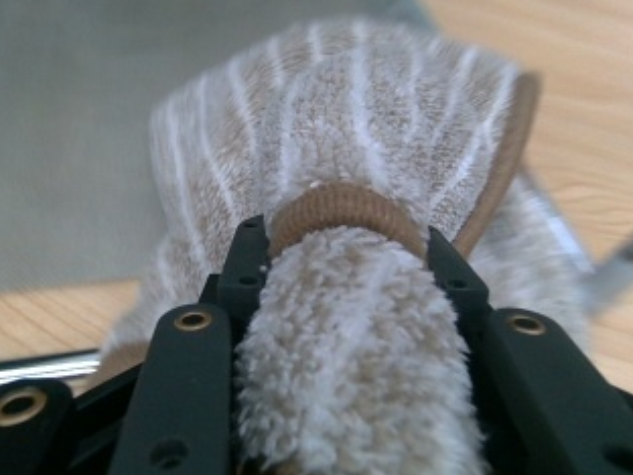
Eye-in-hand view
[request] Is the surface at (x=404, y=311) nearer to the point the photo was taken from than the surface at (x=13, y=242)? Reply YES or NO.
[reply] YES.
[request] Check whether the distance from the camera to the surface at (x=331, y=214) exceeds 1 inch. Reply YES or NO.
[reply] YES.
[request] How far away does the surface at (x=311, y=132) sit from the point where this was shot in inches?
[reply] Roughly 3.9 inches.
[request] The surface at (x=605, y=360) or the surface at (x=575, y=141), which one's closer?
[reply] The surface at (x=605, y=360).
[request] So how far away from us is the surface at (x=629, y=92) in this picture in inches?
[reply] Roughly 9.2 inches.
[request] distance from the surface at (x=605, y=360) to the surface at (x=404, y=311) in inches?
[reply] Roughly 4.4 inches.
